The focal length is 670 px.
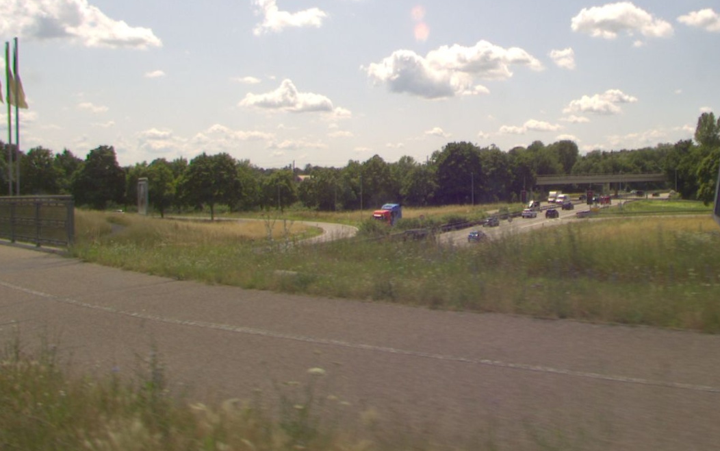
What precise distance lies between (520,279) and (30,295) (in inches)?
245

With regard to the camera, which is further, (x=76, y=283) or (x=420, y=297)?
(x=76, y=283)

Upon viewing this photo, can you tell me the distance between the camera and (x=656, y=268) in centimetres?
834

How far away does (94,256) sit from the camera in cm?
1248

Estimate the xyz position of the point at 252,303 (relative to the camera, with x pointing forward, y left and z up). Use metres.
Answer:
(7.94, 1.18, -0.84)

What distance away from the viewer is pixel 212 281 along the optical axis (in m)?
9.50

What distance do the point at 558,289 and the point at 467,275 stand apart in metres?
1.67

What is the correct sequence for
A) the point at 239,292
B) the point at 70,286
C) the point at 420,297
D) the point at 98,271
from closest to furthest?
the point at 420,297
the point at 239,292
the point at 70,286
the point at 98,271

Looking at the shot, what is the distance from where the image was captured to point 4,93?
8452 centimetres

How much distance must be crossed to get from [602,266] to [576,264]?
413 millimetres

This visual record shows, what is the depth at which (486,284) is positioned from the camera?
26.6 feet

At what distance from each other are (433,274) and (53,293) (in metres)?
4.86

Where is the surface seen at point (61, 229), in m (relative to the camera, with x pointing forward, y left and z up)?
(14.28, 5.81, -0.04)

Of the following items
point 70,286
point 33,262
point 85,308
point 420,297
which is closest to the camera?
point 420,297

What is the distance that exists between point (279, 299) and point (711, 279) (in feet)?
17.0

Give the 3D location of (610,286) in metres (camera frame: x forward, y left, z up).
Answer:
(8.08, -3.12, -0.73)

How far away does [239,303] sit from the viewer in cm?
796

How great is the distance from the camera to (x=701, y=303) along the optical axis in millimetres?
6181

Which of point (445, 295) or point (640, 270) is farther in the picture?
point (445, 295)

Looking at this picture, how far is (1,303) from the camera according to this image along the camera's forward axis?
8819 millimetres

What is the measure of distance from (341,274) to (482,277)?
2041 millimetres

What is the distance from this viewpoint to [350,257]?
11303mm

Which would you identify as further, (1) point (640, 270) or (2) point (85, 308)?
(2) point (85, 308)
